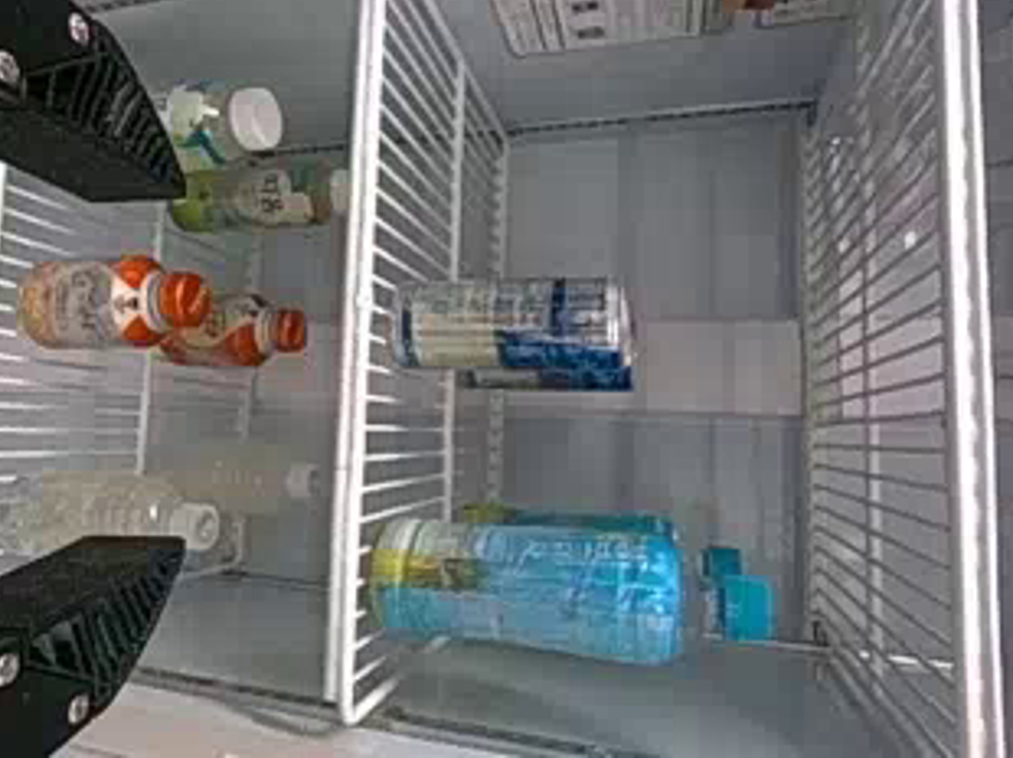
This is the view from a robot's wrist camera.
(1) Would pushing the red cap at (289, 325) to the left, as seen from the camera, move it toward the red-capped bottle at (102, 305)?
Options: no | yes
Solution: yes
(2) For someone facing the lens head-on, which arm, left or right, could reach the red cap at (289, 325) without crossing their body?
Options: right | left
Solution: right
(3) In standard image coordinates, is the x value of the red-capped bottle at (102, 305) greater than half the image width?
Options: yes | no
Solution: no
